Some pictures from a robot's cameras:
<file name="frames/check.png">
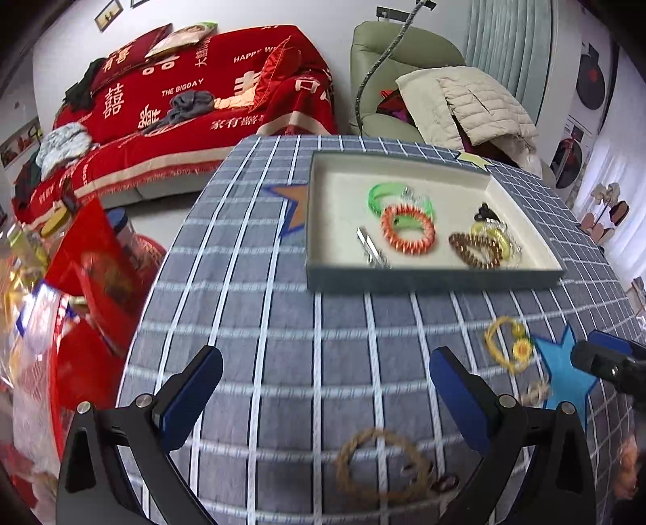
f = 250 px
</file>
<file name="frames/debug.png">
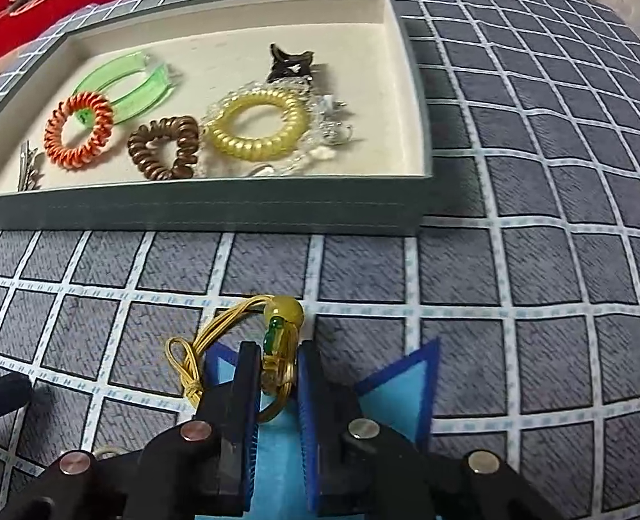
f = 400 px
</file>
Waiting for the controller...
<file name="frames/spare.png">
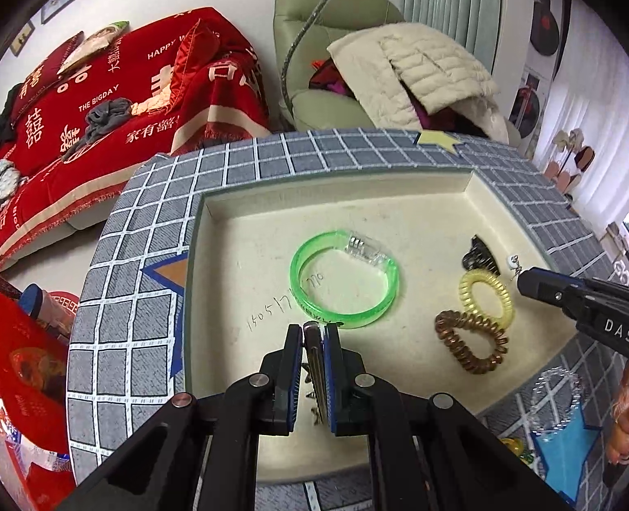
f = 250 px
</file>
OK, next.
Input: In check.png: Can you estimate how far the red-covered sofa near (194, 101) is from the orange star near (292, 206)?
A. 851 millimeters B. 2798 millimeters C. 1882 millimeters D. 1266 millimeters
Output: D.
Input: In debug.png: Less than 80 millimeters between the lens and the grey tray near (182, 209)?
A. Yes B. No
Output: B.
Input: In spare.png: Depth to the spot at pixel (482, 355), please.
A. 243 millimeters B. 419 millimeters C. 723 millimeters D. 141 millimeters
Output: D.
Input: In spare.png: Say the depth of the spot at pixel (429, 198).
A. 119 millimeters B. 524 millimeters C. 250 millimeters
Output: C.
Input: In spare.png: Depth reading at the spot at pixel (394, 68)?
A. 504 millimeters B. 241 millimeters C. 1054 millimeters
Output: A.
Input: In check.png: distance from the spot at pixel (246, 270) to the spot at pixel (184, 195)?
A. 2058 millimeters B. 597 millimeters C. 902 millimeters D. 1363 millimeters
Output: D.
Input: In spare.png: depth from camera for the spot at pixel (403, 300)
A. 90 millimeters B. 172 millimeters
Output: B.
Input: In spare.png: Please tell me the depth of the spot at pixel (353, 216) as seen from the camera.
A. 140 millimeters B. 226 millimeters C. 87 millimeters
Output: B.
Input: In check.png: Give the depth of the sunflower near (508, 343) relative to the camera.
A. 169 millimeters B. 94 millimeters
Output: A.
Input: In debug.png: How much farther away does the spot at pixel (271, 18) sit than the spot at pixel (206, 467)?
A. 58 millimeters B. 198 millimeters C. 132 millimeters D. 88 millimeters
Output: B.
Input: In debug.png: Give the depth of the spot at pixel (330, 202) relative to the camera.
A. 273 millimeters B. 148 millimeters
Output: B.
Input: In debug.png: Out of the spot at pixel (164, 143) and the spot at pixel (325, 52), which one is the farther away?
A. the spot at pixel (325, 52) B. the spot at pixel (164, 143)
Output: A.
